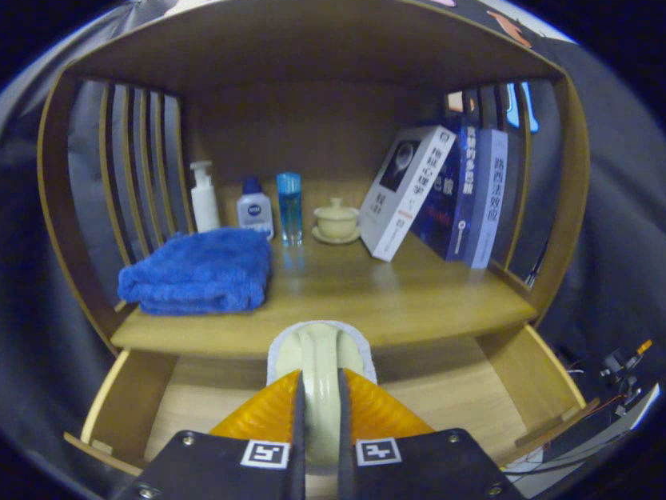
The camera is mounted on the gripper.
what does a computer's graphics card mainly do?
renders images for the display
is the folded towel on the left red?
no, it's blue
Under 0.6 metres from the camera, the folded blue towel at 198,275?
Yes.
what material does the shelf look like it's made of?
wood
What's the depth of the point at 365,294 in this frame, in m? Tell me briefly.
I'd say 0.313 metres.
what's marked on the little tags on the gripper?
they have black and white square patterns, like coded markers.
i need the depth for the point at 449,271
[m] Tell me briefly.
Around 0.369 metres.
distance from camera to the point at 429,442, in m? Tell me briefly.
Roughly 0.056 metres.
